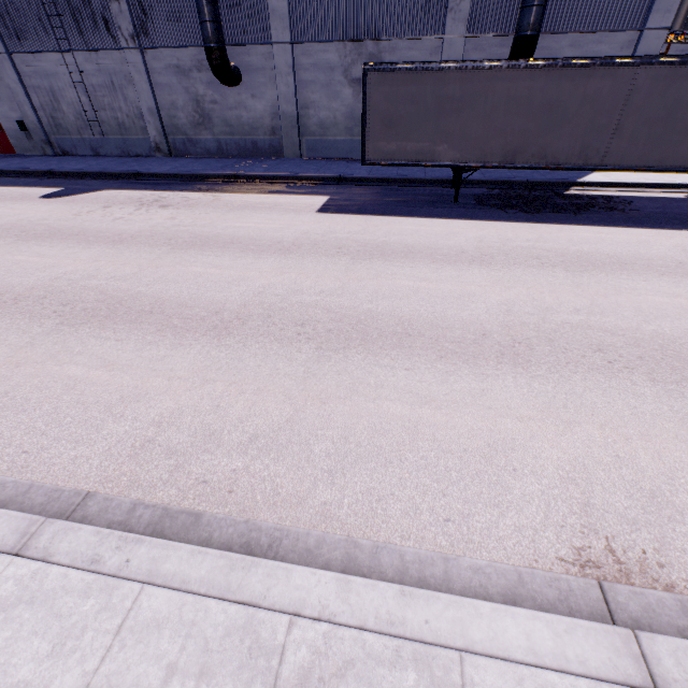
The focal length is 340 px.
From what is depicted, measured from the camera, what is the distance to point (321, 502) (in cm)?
362

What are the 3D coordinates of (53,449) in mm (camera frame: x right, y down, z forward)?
(-3553, 1294, 4203)

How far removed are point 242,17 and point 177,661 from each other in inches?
895

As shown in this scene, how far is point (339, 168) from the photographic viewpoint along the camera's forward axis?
1684 cm

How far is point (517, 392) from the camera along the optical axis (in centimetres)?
486

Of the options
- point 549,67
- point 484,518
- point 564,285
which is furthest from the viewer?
point 549,67

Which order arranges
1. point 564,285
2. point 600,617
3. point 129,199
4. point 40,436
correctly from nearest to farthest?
1. point 600,617
2. point 40,436
3. point 564,285
4. point 129,199

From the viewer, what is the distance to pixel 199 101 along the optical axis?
18641mm

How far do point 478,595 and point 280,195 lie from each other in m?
14.2

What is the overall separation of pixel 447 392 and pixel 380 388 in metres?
0.96

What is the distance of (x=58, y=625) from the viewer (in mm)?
2609

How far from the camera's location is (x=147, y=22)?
17.0 metres

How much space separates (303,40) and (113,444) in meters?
19.9

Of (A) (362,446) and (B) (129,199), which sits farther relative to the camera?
(B) (129,199)

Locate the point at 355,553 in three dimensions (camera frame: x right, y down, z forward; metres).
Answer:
(0.10, 1.92, 3.16)

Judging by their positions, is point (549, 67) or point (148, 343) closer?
point (148, 343)

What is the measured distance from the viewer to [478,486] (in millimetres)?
3742

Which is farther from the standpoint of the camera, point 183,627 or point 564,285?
point 564,285

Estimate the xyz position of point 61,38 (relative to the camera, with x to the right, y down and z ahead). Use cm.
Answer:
(-1477, -1600, 1800)

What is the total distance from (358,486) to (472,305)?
4478 millimetres

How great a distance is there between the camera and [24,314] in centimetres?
676

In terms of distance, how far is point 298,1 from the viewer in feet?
51.2

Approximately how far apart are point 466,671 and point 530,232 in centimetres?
1047
